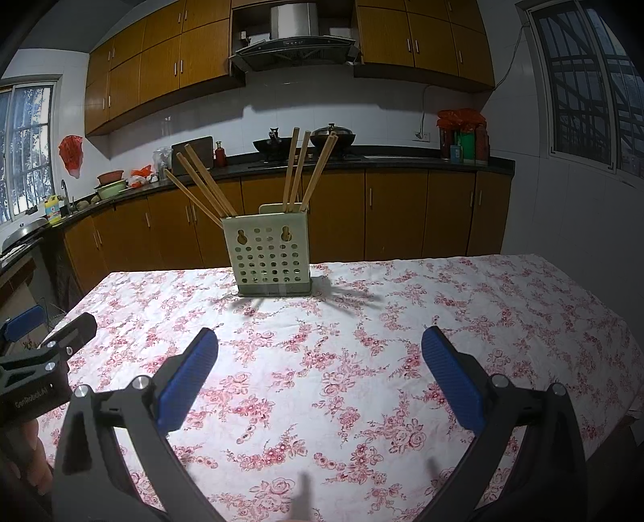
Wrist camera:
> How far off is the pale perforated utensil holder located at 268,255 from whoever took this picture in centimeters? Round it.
Approximately 39 centimeters.
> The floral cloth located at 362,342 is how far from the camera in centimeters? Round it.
31 centimeters or so.
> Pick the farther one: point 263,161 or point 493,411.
The more distant is point 263,161.
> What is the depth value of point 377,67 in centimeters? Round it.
Point 377,67 sits about 134 centimeters away.
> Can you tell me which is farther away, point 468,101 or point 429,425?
Point 468,101, I'd say.
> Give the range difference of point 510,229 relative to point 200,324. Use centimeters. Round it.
Point 510,229 is farther by 114 centimeters.
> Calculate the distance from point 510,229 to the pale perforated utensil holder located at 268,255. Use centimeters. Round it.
Best guess: 193 centimeters.
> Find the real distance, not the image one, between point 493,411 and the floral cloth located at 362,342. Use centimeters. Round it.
I'd say 27 centimeters.
